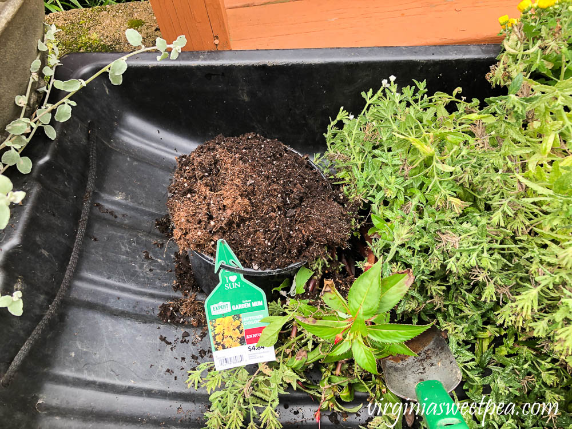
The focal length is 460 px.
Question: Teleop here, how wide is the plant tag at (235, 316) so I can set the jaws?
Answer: 6.7 cm

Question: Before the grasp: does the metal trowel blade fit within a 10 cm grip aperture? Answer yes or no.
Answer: yes

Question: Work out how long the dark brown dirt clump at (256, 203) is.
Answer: 21.0 cm.

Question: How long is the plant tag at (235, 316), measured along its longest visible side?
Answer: I'd put the plant tag at (235, 316) at 13.9 cm.

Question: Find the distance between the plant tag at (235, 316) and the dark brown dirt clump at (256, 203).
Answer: That's roughly 12.8 cm.

